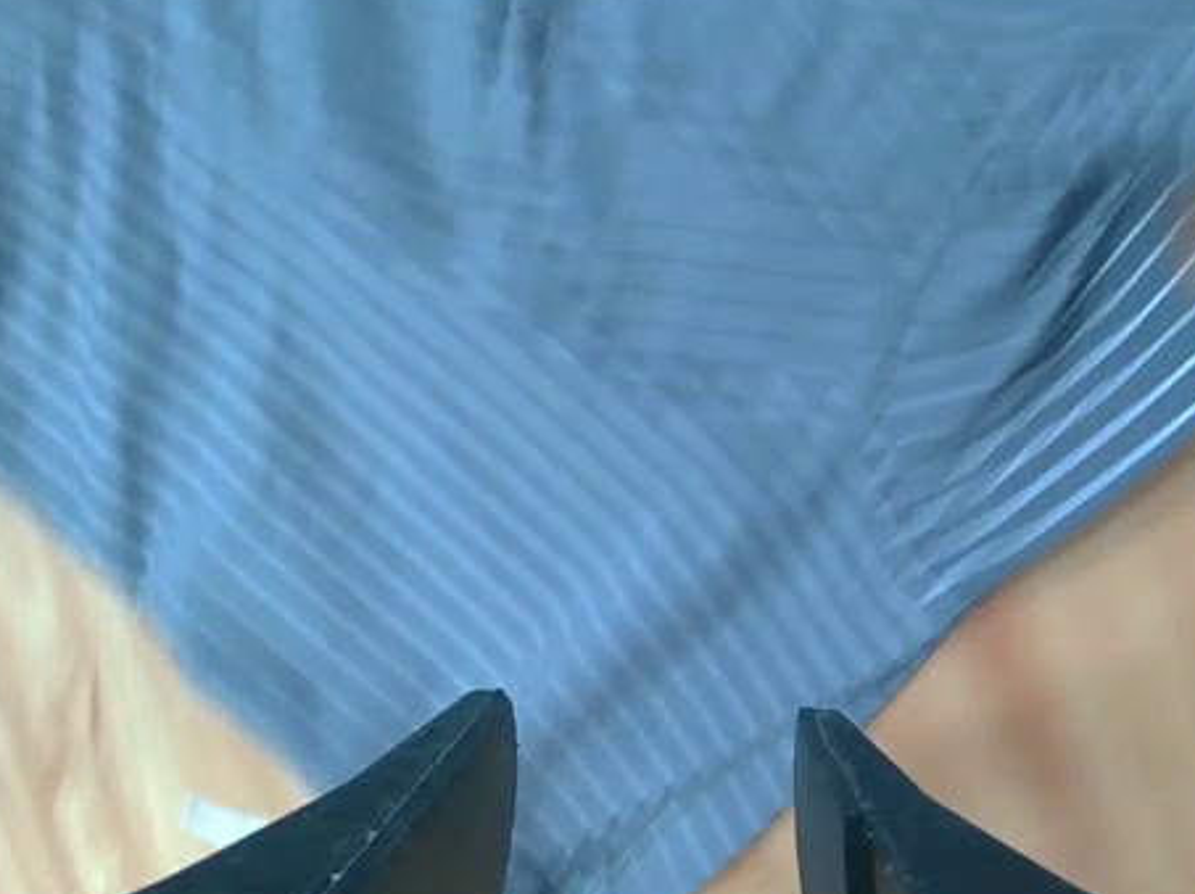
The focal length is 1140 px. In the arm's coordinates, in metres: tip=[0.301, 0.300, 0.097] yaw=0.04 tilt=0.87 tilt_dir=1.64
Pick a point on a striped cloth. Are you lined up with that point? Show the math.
Striped cloth: pixel (555, 325)
Going straight down, the gripper lands at: (685, 676)
Gap right in the image ≈ -0.025 m
Gap up in the image ≈ 0.070 m
Image right, in the arm's axes = (cos(yaw), sin(yaw)) = (cos(0.04), sin(0.04)) = (0.999, 0.040)
Image up, in the arm's axes = (-sin(yaw), cos(yaw)) = (-0.040, 0.999)
Move = gap right × image right + gap up × image up = -0.025 × (0.999, 0.040) + 0.070 × (-0.040, 0.999) = (-0.028, 0.069) m
Goal = tip + move = (0.301, 0.300) + (-0.028, 0.069) = (0.273, 0.369) m
Length of the move = √((-0.028)² + 0.069²) = 0.074 m
Lined up (within 0.02 m)? 0.074 ≥ 0.02, so no
